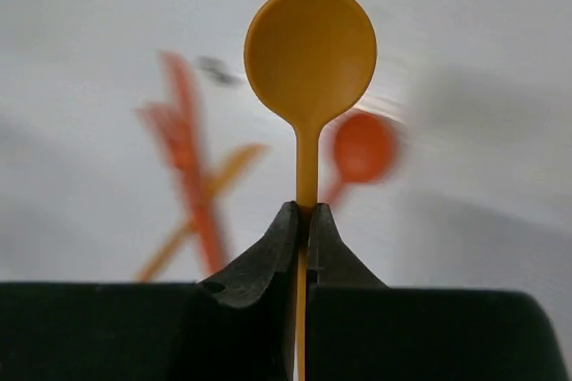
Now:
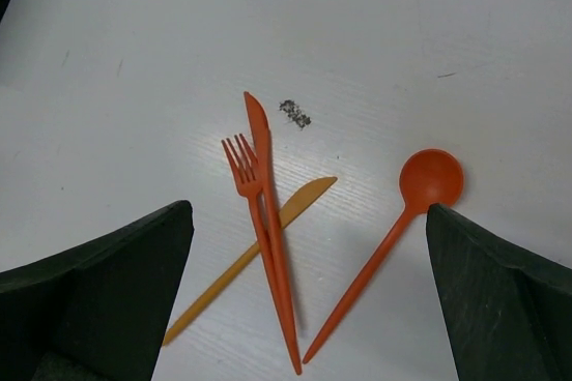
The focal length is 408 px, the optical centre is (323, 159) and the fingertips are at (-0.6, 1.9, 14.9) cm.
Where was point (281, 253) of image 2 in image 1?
[214, 227]
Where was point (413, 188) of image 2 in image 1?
[343, 159]
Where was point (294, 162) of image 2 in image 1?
[223, 125]
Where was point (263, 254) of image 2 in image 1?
[198, 232]
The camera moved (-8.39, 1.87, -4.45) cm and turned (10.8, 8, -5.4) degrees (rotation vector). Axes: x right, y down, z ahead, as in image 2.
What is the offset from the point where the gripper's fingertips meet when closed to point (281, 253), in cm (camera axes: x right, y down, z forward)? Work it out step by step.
Same point in image 1: (214, 227)
Lens distortion: small
With the camera's turn undone = (214, 227) rotated by (-10.8, -8, 5.4) degrees = (132, 301)
Parallax in x = 132 - 281 = -149 px
Pixels from centre = 132 - 323 = -191 px
Depth = (focal length * move right - pixels from centre * move ahead) / parallax = (408 * (-8.39) - (-191) * (-4.45)) / (-149) = (-3423.12 - 849.95) / (-149) = -4273.07 / (-149) = 28.7 cm
Right of the camera = (x - centre x) * depth / focal length = (281 - 323) * 28.7 / 408 = -3.0 cm
Down from the camera = (y - centre y) * depth / focal length = (253 - 159) * 28.7 / 408 = 6.6 cm
From the fingertips = (right, down, depth) - fingertips = (-3.0, 6.6, 28.7) - (-0.6, 1.9, 14.9) = (-2.4, 4.7, 13.8) cm
Is that point where the fingertips would close? no
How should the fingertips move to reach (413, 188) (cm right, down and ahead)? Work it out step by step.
Same point in image 1: (343, 159)
Lens distortion: small
With the camera's turn undone = (343, 159) rotated by (-10.8, -8, 5.4) degrees = (282, 236)
Parallax in x = 282 - 413 = -131 px
Pixels from centre = 282 - 323 = -41 px
Depth = (focal length * move right - pixels from centre * move ahead) / parallax = (408 * (-8.39) - (-41) * (-4.45)) / (-131) = (-3423.12 - 182.45) / (-131) = -3605.57 / (-131) = 27.5 cm
Right of the camera = (x - centre x) * depth / focal length = (413 - 323) * 27.5 / 408 = 6.1 cm
Down from the camera = (y - centre y) * depth / focal length = (188 - 159) * 27.5 / 408 = 2.0 cm
From the fingertips = (right, down, depth) - fingertips = (6.1, 2.0, 27.5) - (-0.6, 1.9, 14.9) = (6.7, 0.1, 12.6) cm
Is that point where the fingertips would close? no
